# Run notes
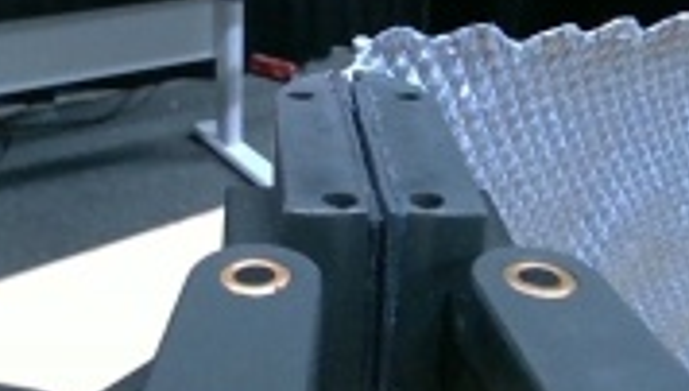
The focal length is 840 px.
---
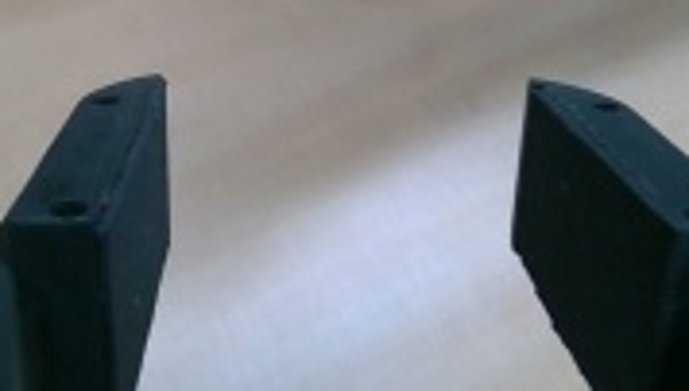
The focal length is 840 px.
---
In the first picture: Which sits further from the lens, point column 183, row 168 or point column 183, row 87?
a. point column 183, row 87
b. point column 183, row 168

a.

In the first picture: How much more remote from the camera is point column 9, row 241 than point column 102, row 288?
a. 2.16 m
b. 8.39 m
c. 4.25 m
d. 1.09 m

d.

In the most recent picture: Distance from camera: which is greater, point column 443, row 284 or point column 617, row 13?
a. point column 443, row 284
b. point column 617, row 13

b.

